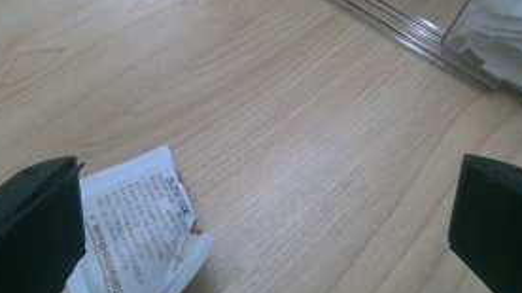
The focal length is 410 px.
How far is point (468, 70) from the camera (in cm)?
17.7
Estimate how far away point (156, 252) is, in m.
0.131
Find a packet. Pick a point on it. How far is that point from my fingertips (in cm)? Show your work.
Where the fingertips would meet: pixel (256, 176), depth ~ 11.4 cm
Packet: pixel (142, 261), depth ~ 12.9 cm
Ahead = object depth - fingertip depth = 12.9 - 11.4 = 1.5 cm
Right of the fingertips ~ -3.4 cm
Down from the fingertips ~ 2.8 cm
Distance = sqrt(ahead**2 + right**2 + down**2) = sqrt(1.5**2 + (-3.4)**2 + 2.8**2) = 4.7 cm
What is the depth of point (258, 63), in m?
0.184
